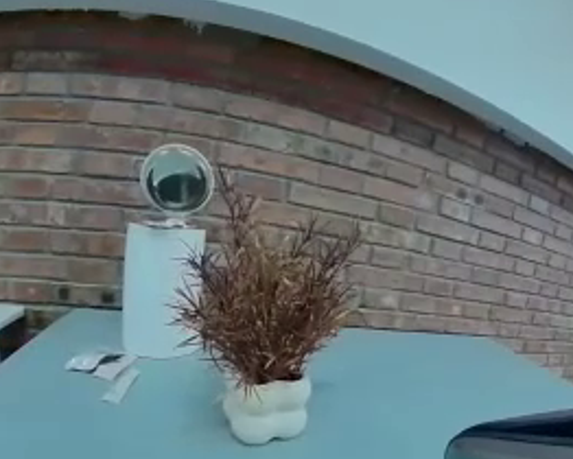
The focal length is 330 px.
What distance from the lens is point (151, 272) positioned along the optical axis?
1.724ft

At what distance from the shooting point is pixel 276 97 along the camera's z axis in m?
0.797

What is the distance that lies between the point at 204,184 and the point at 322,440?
48.1 centimetres

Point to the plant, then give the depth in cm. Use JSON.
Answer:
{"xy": [261, 302], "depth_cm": 31.3}

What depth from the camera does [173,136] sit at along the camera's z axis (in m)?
0.767

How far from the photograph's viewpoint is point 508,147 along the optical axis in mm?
902

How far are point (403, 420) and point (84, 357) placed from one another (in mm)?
498

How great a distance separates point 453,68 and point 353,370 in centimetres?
72.6

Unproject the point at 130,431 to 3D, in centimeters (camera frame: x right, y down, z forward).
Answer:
(-18.6, 20.7, 31.9)

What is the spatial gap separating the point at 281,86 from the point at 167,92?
250 millimetres

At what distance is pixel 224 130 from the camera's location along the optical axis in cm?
78.2

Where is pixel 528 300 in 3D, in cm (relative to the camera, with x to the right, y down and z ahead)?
(83.7, 20.8, 93.7)

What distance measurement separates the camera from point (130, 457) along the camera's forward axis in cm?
27.7

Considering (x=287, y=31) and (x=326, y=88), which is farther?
(x=326, y=88)

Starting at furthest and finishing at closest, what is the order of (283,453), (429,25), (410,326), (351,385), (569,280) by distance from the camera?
(569,280), (410,326), (429,25), (351,385), (283,453)

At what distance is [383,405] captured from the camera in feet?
1.385

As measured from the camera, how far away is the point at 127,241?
0.547 metres

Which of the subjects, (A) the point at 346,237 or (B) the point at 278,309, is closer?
(B) the point at 278,309
